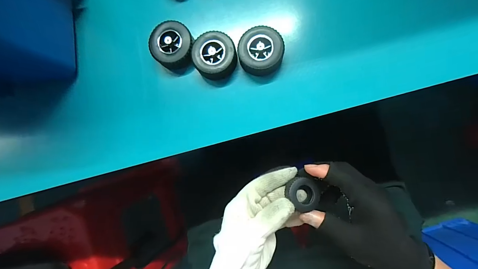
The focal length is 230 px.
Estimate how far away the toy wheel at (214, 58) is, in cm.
19.5
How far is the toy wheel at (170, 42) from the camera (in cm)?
19.9
